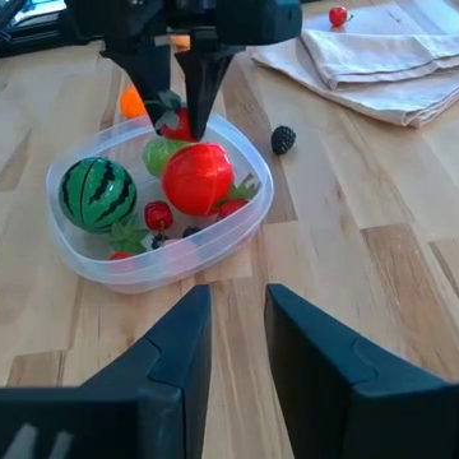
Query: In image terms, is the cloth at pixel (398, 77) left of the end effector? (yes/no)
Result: No.
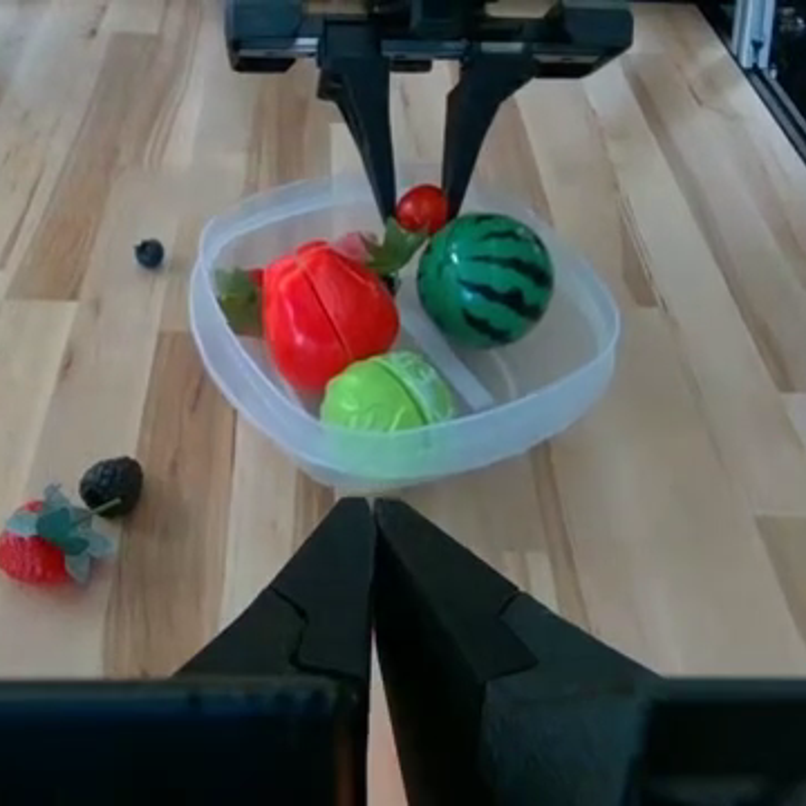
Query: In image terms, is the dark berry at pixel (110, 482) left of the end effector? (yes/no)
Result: Yes.
